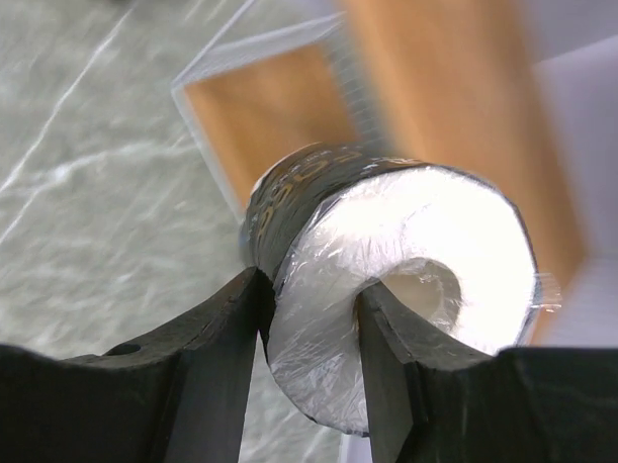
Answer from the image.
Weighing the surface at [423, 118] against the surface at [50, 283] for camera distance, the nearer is the surface at [423, 118].
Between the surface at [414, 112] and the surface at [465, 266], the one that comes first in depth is the surface at [465, 266].
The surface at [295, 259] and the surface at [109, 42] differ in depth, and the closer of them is the surface at [295, 259].
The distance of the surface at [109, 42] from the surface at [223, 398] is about 38.3 cm.
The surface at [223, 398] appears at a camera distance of 8.9 cm.
